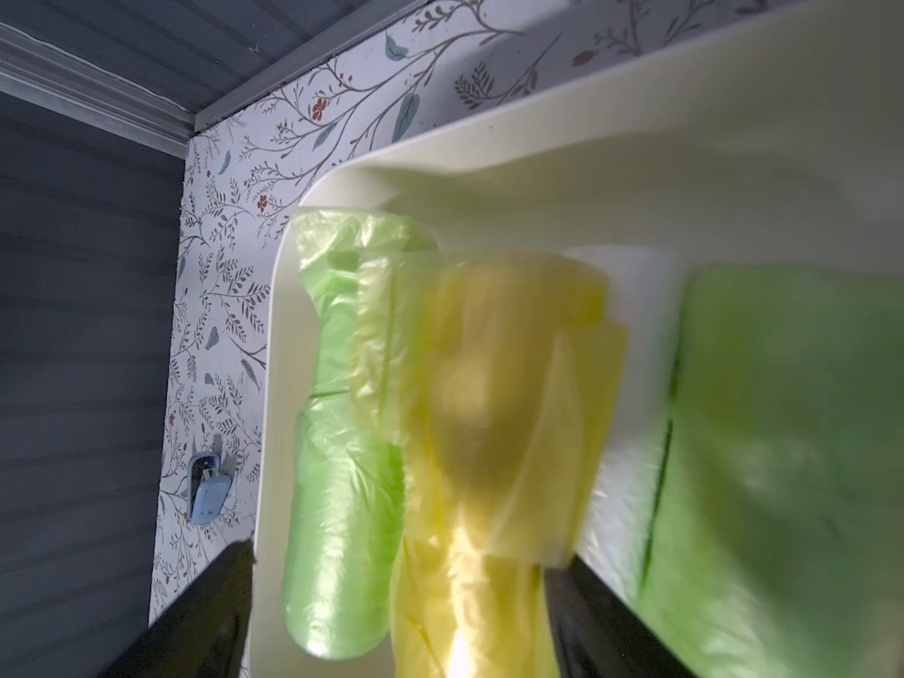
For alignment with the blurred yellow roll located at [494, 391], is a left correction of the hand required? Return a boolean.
False
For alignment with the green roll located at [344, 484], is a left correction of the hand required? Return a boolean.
True
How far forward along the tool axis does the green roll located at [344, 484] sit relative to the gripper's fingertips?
About 39 mm
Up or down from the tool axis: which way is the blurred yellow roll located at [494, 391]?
Up
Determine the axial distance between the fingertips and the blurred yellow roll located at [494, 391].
About 17 mm
